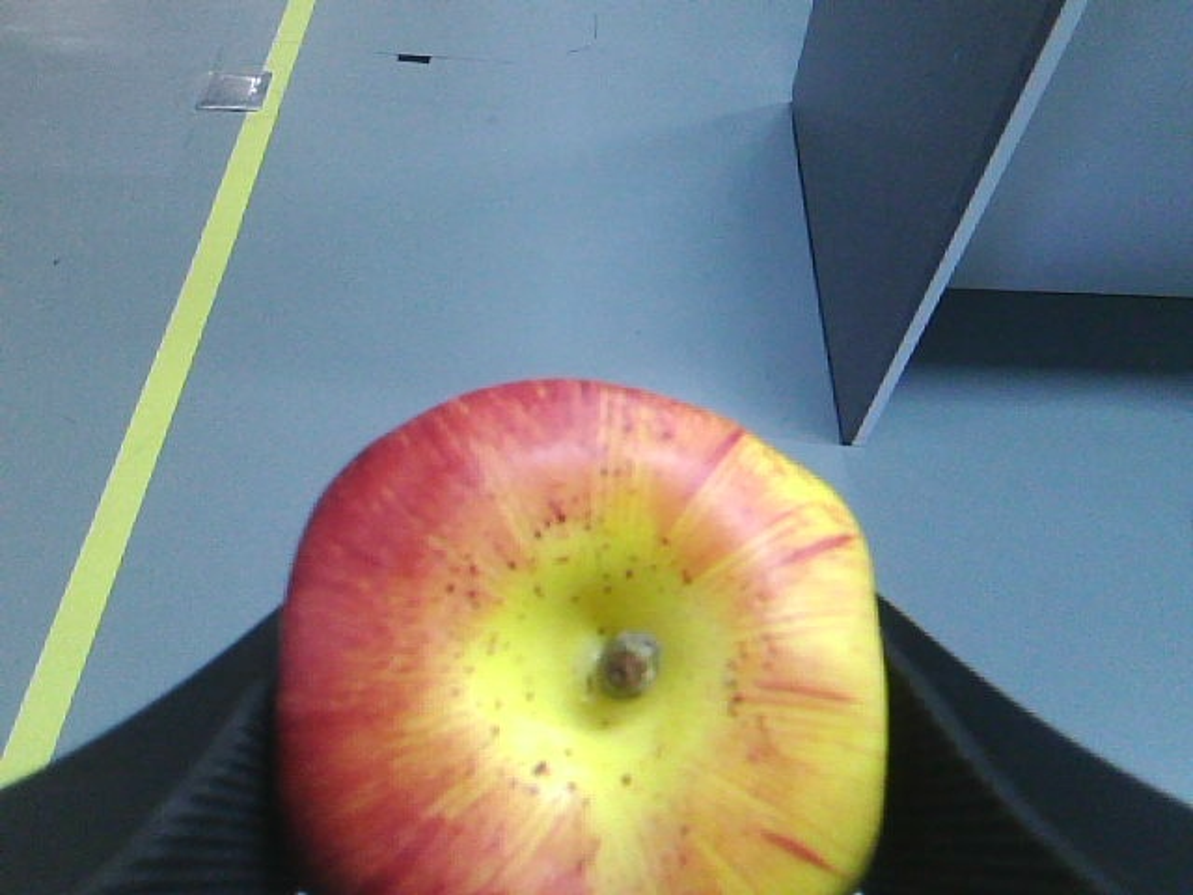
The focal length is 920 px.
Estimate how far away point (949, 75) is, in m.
0.97
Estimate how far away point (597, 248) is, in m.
1.50
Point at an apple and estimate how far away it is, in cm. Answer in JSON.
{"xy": [582, 644], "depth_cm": 9.6}
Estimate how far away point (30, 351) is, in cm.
135.4
